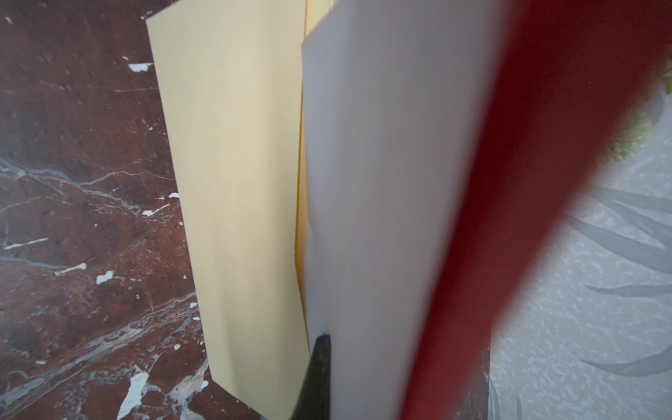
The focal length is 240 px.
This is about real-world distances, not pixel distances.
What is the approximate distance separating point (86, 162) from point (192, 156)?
0.053m

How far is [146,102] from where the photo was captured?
143 millimetres

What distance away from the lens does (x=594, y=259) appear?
38.5cm

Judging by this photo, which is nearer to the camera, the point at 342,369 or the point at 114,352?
the point at 342,369

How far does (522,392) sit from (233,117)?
0.704 metres

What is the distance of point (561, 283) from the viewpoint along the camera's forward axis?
0.421 m

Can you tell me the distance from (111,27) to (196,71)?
4.9 centimetres

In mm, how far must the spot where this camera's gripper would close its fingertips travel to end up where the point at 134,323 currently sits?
135

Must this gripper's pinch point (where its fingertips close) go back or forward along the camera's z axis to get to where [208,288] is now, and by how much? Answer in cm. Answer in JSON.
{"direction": "forward", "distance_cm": 6.7}

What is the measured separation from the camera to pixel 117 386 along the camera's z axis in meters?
0.146

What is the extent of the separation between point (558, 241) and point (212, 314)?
55.0 cm

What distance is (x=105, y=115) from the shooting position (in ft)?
0.437

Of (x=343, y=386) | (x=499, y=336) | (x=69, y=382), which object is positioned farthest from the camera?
(x=499, y=336)

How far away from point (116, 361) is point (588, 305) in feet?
2.059

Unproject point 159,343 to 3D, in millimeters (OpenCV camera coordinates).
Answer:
(-113, 82, 157)

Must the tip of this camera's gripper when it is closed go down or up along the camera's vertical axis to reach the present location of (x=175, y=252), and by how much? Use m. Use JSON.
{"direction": "up", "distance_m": 0.025}

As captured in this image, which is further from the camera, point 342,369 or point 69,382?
point 69,382

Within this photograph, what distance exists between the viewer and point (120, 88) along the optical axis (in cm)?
13.6

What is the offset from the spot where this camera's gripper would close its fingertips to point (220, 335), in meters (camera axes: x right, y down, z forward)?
(-0.078, 0.031, 0.072)

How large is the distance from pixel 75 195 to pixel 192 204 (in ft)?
0.184

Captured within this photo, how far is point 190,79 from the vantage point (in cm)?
14.0

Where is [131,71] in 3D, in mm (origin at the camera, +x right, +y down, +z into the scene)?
(-116, -77, 138)

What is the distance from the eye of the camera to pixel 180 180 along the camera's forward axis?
0.503 feet

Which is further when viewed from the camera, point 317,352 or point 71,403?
point 71,403

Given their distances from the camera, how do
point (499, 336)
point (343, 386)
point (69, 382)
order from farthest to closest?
point (499, 336)
point (69, 382)
point (343, 386)

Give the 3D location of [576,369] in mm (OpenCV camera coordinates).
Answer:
(442, 263, 420)

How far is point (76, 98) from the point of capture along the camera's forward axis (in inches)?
4.97
